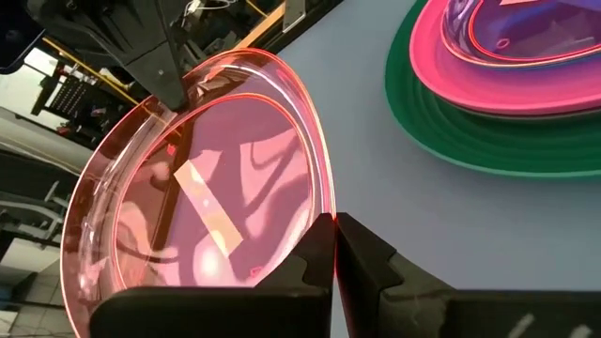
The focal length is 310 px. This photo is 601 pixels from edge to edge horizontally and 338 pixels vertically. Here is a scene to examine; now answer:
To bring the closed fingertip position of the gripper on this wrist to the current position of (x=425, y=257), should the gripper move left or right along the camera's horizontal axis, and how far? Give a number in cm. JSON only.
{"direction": "right", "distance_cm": 7.5}

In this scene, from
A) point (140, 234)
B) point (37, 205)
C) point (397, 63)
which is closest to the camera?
point (140, 234)

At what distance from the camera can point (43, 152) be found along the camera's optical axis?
3.728 m

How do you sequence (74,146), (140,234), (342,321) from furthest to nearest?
1. (74,146)
2. (342,321)
3. (140,234)

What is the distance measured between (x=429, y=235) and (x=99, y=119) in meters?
2.613

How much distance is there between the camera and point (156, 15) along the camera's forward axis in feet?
0.532

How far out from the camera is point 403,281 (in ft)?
0.199

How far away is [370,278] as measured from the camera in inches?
2.51

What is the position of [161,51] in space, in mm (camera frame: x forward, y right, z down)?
(165, -78, -66)

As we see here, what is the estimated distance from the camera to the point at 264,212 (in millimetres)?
162

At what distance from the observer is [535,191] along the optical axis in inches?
7.20

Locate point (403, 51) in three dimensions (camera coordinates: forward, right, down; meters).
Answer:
(0.272, 0.090, -0.109)

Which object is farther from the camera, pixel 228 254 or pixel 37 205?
pixel 37 205

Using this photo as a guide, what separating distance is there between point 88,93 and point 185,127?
2.335 m

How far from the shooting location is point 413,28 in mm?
273

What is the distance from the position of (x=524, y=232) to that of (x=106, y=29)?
26.0cm

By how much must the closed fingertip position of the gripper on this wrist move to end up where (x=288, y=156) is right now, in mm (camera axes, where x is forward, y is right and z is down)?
(48, -18, -27)

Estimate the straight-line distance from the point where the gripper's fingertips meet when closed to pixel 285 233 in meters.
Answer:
0.047

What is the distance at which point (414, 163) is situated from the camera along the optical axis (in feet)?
0.817

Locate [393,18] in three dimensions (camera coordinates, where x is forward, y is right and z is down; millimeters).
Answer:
(353, 106, -180)

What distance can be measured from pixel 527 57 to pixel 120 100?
2.415 metres

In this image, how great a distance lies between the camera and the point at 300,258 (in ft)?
0.231

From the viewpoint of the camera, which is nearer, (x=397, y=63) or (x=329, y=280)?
(x=329, y=280)

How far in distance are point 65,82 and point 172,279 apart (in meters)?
2.391

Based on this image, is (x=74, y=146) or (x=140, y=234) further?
(x=74, y=146)

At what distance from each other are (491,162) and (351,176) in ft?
0.417

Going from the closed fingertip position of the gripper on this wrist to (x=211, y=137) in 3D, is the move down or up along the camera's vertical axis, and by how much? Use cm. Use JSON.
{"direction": "up", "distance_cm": 4.0}
